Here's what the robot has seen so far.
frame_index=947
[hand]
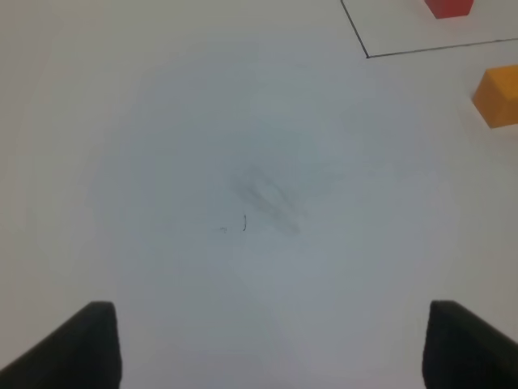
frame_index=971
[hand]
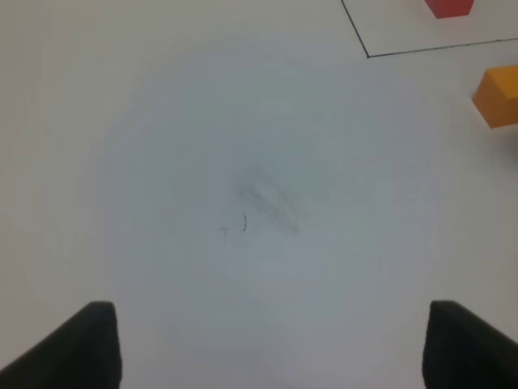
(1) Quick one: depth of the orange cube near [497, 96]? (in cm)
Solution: 44.7 cm
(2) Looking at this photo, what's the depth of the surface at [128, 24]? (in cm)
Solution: 54.9 cm
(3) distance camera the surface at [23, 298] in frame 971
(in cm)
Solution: 36.9 cm
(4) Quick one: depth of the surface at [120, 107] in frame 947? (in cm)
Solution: 47.8 cm
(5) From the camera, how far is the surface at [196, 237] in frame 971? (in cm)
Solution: 40.0 cm
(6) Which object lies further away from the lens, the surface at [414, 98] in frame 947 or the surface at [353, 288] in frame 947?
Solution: the surface at [414, 98] in frame 947
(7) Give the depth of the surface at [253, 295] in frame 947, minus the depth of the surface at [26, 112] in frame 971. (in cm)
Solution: -9.9 cm
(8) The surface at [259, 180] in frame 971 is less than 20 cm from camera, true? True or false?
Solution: false
